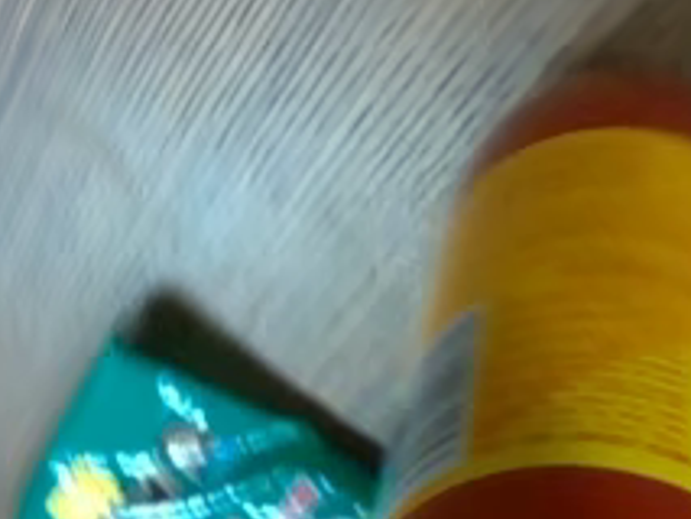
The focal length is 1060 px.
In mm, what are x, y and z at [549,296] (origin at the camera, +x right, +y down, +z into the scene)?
(21, 4, 108)

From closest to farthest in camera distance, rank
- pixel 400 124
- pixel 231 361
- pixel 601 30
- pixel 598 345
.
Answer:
pixel 598 345
pixel 601 30
pixel 400 124
pixel 231 361

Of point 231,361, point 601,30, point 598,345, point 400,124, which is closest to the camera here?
point 598,345

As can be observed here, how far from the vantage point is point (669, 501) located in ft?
0.284

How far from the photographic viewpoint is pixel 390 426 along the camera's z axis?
25.5cm

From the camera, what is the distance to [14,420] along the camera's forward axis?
0.301 m

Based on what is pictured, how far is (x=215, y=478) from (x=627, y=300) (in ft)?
0.580

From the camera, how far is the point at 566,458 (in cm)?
9.1

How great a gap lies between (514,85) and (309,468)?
0.349ft

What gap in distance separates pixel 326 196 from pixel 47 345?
0.093 m

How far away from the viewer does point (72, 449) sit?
0.896 feet

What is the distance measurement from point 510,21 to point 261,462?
0.122m

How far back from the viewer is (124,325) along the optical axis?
0.891ft

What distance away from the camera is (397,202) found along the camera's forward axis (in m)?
0.228

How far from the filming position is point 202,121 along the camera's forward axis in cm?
23.7

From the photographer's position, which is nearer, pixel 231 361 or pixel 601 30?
pixel 601 30

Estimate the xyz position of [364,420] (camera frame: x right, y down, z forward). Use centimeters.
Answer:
(0.6, 3.9, 25.7)

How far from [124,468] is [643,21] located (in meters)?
0.164

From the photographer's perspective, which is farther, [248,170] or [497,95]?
[248,170]

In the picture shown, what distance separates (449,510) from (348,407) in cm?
16.5

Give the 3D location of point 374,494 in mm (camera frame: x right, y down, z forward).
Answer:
(8, 57, 256)

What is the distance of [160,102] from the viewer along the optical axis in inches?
9.42

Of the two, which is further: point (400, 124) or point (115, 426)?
point (115, 426)
